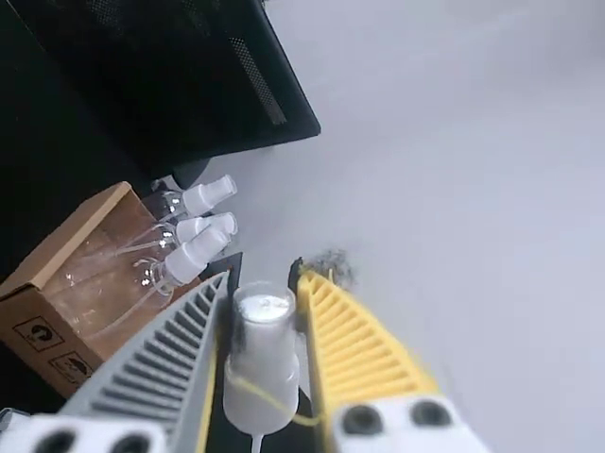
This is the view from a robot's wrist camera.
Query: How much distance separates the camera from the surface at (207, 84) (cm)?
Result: 56.1 cm.
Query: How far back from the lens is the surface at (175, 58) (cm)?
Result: 54.6 cm.
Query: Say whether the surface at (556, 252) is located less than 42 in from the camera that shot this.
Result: Yes.
